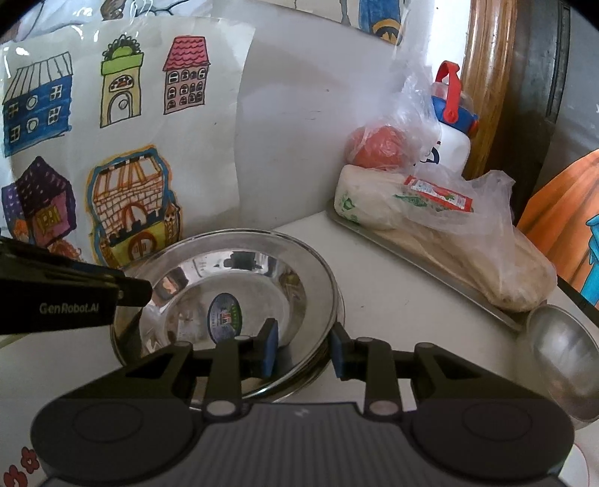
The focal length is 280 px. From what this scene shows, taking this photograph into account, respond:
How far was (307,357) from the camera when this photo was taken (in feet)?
0.436

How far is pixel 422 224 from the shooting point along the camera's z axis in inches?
10.62

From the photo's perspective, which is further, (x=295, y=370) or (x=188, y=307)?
(x=188, y=307)

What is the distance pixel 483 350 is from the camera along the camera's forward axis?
8.06 inches

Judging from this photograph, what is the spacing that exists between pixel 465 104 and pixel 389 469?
1.358ft

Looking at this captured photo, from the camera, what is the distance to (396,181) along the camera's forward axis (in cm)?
29.1

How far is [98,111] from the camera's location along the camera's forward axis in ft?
0.438

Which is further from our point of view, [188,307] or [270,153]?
[270,153]

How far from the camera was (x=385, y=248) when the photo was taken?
30.4 cm

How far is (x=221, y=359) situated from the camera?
79mm

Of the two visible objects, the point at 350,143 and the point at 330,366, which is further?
the point at 350,143

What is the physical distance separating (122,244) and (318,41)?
0.881 feet

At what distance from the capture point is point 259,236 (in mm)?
212

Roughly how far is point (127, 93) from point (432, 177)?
1.048ft

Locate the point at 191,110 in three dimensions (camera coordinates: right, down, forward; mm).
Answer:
(-89, -119, 186)

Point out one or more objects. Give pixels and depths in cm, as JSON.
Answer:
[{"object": "stainless steel plate", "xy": [240, 295], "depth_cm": 19.4}, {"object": "white table", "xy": [404, 299], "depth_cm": 24.7}]

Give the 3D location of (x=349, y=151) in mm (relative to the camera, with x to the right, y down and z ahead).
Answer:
(60, -138, 332)

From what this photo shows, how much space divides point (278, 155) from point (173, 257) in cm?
15.2
